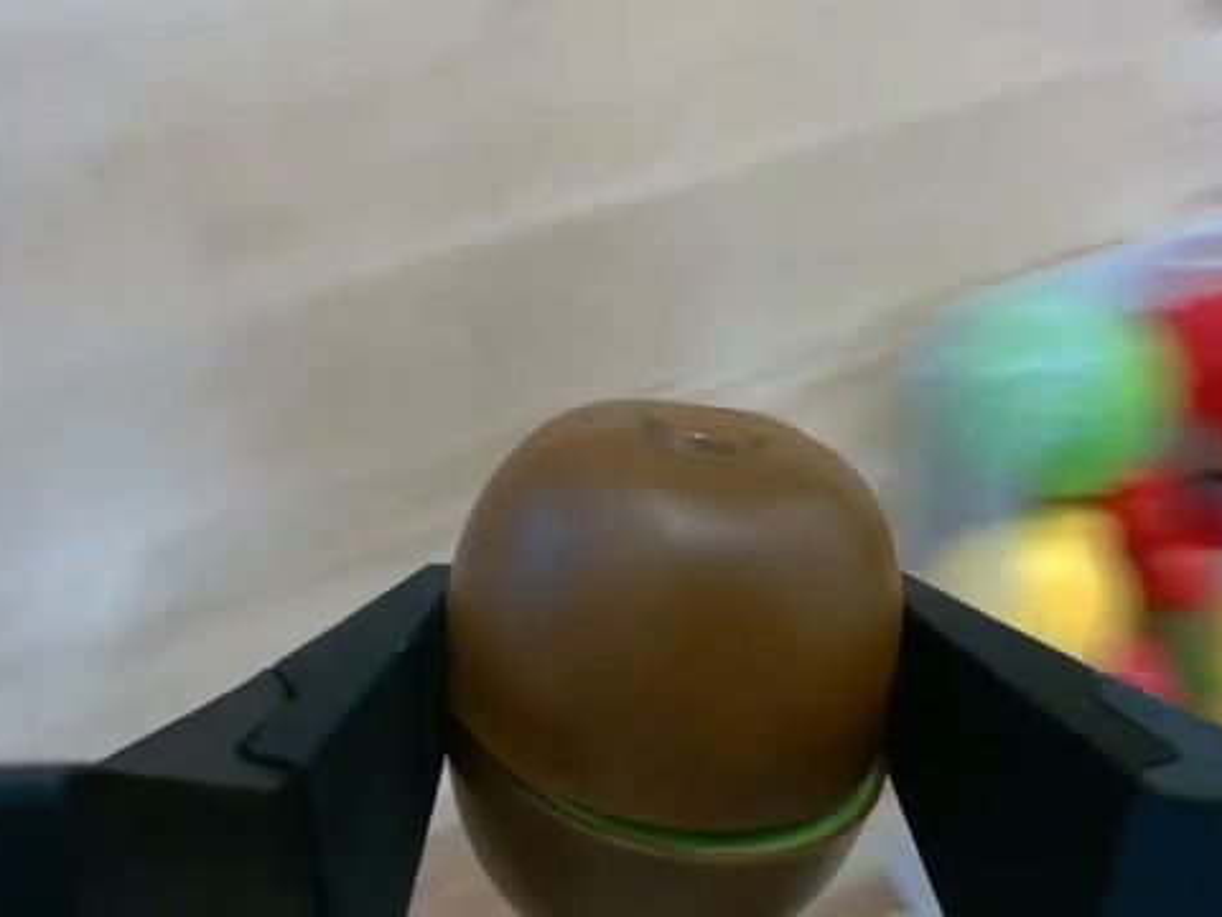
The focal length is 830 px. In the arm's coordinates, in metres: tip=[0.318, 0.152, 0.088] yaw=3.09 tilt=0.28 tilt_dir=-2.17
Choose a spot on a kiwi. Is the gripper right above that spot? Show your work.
Kiwi: at (670, 640)
Where the gripper would land: (676, 610)
Error right in the image ≈ -0.007 m
Error up in the image ≈ 0.006 m, after correcting for the viewing angle (in raw pixels, the point is below the landing spot)
Image right, in the arm's axes = (cos(yaw), sin(yaw)) = (cos(3.09), sin(3.09)) = (-0.999, 0.052)
Image up, in the arm's axes = (-sin(yaw), cos(yaw)) = (-0.052, -0.999)
Move = error right * image right + error up * image up = -0.007 * (-0.999, 0.052) + 0.006 * (-0.052, -0.999) = (0.007, -0.006) m
New position = tip + move = (0.318, 0.152) + (0.007, -0.006) = (0.325, 0.146) m
Distance to move = sqrt(0.007^2 + (-0.006)^2) = 0.009 m
Lined up (within 0.02 m)? 0.009 < 0.02, so yes
